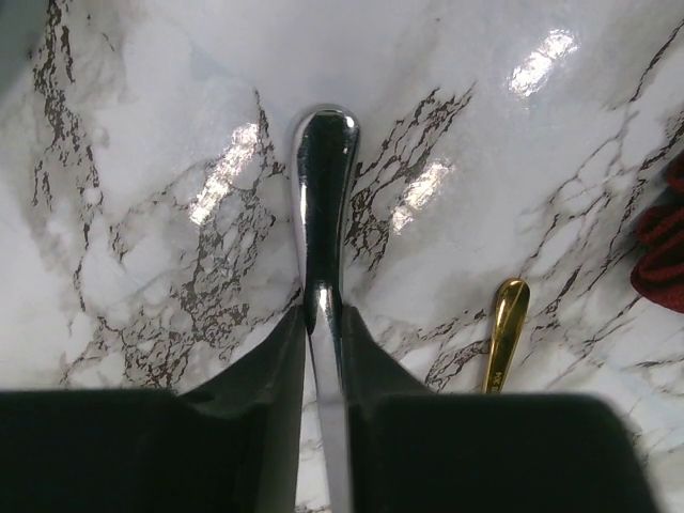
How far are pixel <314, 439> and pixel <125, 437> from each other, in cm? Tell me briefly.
The distance from pixel <314, 439> to pixel <125, 437> is 16.7 cm.
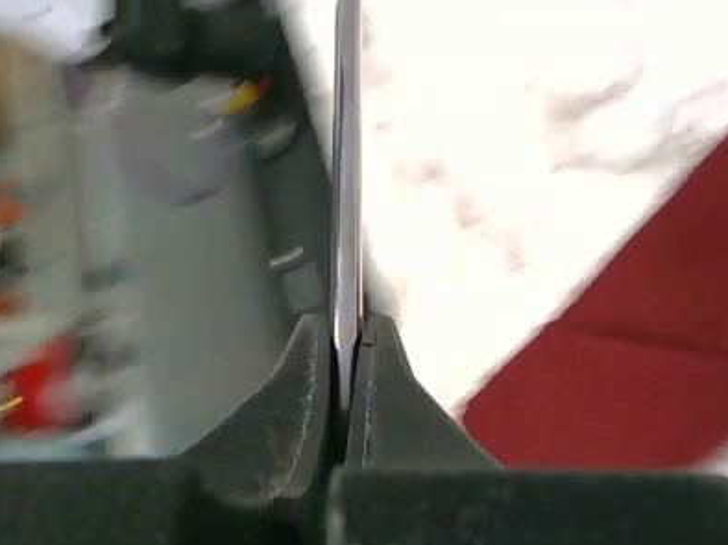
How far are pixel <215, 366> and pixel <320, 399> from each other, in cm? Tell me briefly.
The distance from pixel <215, 366> to pixel <320, 399> is 58.9 cm.
